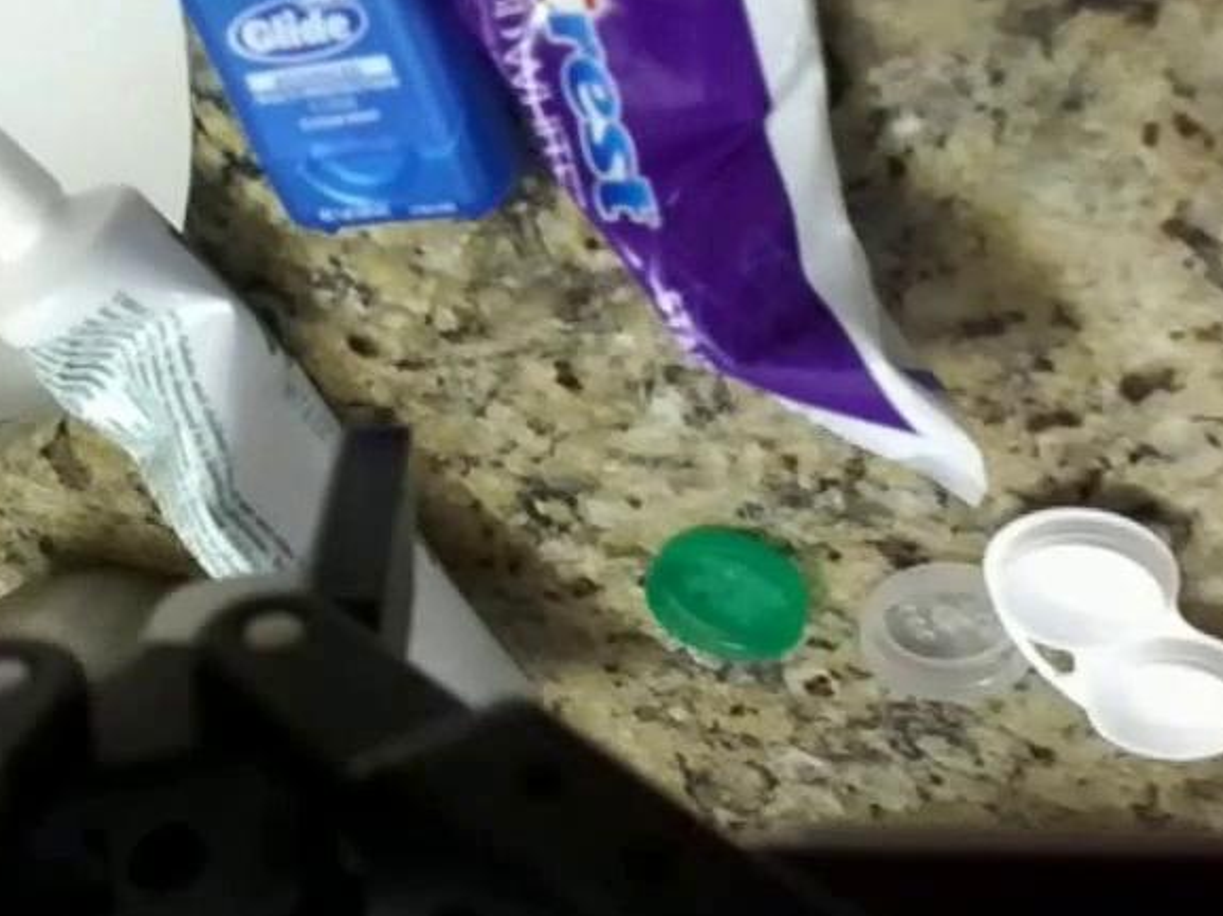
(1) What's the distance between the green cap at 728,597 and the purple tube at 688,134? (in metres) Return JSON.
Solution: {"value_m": 0.126}
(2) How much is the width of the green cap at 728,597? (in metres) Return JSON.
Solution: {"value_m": 0.034}
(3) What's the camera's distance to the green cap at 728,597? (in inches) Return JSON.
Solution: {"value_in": 12.1}
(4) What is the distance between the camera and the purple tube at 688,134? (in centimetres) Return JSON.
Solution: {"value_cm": 21.4}
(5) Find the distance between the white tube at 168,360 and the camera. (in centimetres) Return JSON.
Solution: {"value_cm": 27.4}
